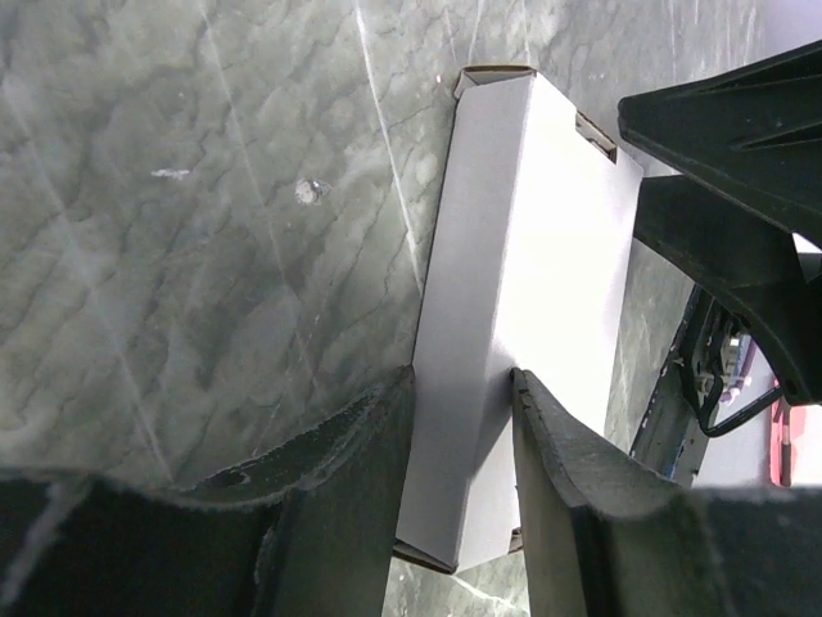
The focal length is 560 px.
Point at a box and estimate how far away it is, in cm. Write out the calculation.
Location: (524, 288)
Opposite edges: (483, 561), (555, 89)
Span in the image = √((555 - 483)² + (561 - 89)²) = 477 px
Actual span ≈ 13.0 cm
Distance from the camera = focal length × actual span / span in the image = 560 × 13.0 / 477 = 15.3 cm
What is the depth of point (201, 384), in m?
0.11
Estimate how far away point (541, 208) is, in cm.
15.2
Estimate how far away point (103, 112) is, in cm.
9.1
